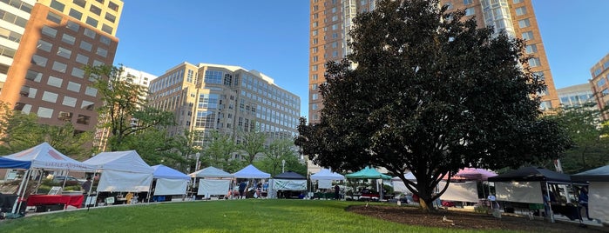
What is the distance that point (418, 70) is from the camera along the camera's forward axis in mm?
11828

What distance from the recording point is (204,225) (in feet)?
29.4

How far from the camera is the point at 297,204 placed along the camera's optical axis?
17672 millimetres

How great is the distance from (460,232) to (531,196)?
9196 mm

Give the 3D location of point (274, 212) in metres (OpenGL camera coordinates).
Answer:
(-1.48, -4.80, -13.05)

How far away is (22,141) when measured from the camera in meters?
30.7

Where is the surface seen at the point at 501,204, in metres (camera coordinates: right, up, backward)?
(13.18, -5.92, -17.52)

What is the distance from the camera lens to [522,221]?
12039 millimetres

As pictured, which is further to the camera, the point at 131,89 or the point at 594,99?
the point at 594,99

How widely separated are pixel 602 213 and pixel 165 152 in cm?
4333

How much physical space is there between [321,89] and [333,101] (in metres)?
1.45

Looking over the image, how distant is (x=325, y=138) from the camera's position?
44.3 feet

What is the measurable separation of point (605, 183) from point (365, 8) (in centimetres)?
6180

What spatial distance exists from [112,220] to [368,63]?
13.1 m

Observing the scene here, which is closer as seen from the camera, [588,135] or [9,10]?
[588,135]

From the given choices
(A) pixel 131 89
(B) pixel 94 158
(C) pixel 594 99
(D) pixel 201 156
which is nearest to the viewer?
(B) pixel 94 158

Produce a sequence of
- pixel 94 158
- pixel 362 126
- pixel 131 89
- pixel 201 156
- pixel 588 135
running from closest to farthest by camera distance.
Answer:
pixel 362 126, pixel 94 158, pixel 588 135, pixel 131 89, pixel 201 156

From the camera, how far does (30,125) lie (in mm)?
32406

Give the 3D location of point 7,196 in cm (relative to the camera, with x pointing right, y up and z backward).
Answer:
(-1254, -340, -1104)

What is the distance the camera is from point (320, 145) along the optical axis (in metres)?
14.7

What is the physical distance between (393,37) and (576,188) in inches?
610

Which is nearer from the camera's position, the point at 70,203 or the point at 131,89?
the point at 70,203

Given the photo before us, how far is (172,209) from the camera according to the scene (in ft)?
46.1
